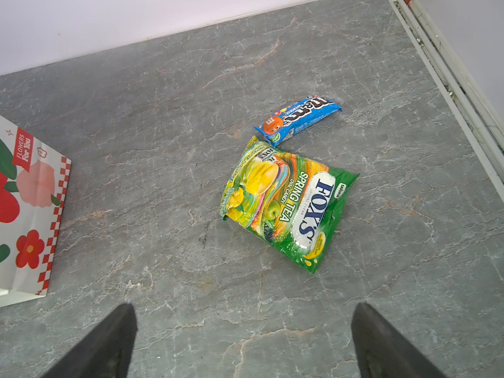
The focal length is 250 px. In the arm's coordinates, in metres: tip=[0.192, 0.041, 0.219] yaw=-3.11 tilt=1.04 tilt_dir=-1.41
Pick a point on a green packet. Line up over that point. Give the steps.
Green packet: at (283, 196)
Where the gripper would land: (282, 333)
Offset right in the image ≈ 0.015 m
Offset up in the image ≈ 0.132 m
Image right, in the arm's axes = (cos(yaw), sin(yaw)) = (cos(-3.11), sin(-3.11)) = (-1.000, -0.032)
Image up, in the arm's axes = (-sin(yaw), cos(yaw)) = (0.032, -1.000)
Move = offset right · image right + offset up · image up = 0.015 · (-1.000, -0.032) + 0.132 · (0.032, -1.000) = (-0.011, -0.132) m
Target = tip + move = (0.192, 0.041) + (-0.011, -0.132) = (0.181, -0.091) m
Distance to move = √((-0.011)² + (-0.132)²) = 0.132 m
Lined up before moving (within 0.02 m)? 0.132 ≥ 0.02, so no
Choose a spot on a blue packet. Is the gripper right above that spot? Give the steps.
Blue packet: at (308, 111)
Where the gripper would land: (282, 333)
Offset right in the image ≈ 0.061 m
Offset up in the image ≈ 0.251 m
Image right, in the arm's axes = (cos(yaw), sin(yaw)) = (cos(-3.11), sin(-3.11)) = (-1.000, -0.032)
Image up, in the arm's axes = (-sin(yaw), cos(yaw)) = (0.032, -1.000)
Move = offset right · image right + offset up · image up = 0.061 · (-1.000, -0.032) + 0.251 · (0.032, -1.000) = (-0.053, -0.253) m
Target = tip + move = (0.192, 0.041) + (-0.053, -0.253) = (0.139, -0.212) m
Distance to move = √((-0.053)² + (-0.253)²) = 0.258 m
Lined up (within 0.02 m)? 0.258 ≥ 0.02, so no
